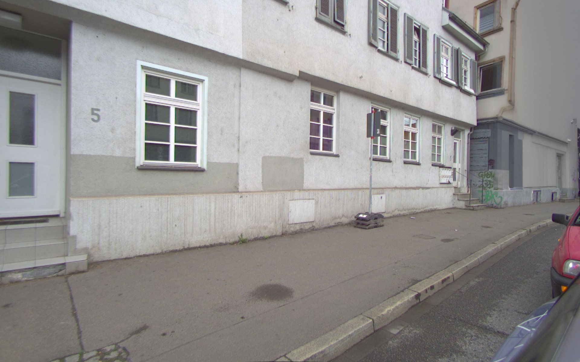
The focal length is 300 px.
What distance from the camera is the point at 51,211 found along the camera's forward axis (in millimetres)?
4877

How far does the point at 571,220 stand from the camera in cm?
390

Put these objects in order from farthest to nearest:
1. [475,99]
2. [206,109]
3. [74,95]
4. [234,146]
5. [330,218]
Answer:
[475,99] → [330,218] → [234,146] → [206,109] → [74,95]

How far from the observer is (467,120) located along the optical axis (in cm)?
1292

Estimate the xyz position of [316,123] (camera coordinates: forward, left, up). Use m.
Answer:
(7.94, -0.79, 1.37)

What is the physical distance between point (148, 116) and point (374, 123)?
543 cm

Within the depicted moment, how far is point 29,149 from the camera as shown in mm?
4732

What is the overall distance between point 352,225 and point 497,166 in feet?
31.9

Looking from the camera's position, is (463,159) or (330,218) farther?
(463,159)

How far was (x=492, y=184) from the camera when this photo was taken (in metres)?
13.6

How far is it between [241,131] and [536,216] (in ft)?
34.8

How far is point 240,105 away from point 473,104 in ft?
38.7

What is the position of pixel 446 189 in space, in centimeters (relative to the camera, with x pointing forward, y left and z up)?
(1210, -649, -48)

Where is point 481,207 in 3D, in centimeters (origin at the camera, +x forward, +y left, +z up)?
(1228, -800, -118)

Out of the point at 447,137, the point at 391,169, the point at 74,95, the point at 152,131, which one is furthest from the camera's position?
the point at 447,137

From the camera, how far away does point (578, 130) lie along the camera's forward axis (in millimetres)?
16688

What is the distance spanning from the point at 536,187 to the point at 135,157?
56.9 ft

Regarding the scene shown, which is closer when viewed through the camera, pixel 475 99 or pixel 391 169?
pixel 391 169

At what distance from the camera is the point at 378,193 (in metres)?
8.97

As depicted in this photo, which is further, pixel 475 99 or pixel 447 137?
pixel 475 99

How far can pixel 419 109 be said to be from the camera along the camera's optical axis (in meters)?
10.6

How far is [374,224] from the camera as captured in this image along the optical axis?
7692 mm

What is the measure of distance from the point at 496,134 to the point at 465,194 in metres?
3.22
